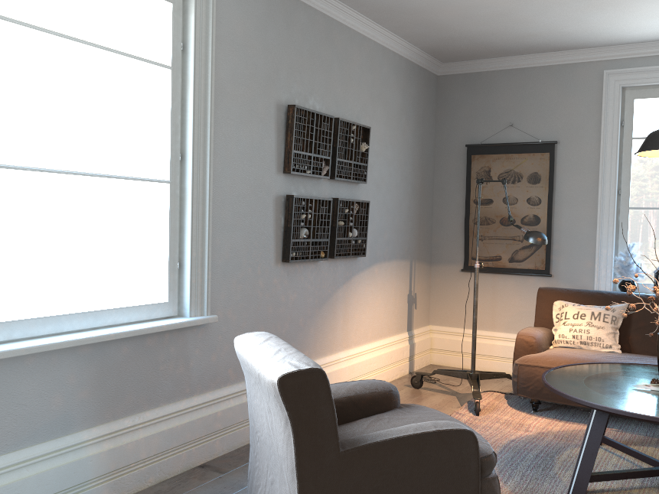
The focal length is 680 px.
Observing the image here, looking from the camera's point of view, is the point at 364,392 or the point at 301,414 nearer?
the point at 301,414

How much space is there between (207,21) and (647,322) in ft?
11.7

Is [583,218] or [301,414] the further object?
[583,218]

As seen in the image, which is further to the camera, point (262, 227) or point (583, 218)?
point (583, 218)

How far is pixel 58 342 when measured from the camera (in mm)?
2711

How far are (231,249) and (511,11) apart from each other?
2542mm

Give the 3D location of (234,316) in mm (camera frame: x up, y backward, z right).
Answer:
(-391, -3787, -531)

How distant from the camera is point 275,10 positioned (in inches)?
158

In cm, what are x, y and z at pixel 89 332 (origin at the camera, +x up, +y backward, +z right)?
(-37, -292, -104)

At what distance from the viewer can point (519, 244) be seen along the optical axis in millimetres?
5835

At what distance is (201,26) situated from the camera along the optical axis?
11.3 feet

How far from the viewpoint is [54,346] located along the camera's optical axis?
106 inches

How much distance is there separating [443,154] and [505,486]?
3.55m

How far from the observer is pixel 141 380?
3.20 m

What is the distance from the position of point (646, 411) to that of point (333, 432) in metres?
1.53

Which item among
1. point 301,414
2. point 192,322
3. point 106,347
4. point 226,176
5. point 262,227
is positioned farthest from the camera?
point 262,227

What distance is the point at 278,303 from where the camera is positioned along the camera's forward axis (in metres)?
4.15

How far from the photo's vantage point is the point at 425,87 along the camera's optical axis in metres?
5.99

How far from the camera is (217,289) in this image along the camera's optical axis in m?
3.65

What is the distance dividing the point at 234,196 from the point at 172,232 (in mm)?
486

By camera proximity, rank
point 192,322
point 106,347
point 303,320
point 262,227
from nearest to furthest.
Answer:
point 106,347
point 192,322
point 262,227
point 303,320

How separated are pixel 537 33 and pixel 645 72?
970mm

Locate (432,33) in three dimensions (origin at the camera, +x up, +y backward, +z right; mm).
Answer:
(1624, -5175, 779)
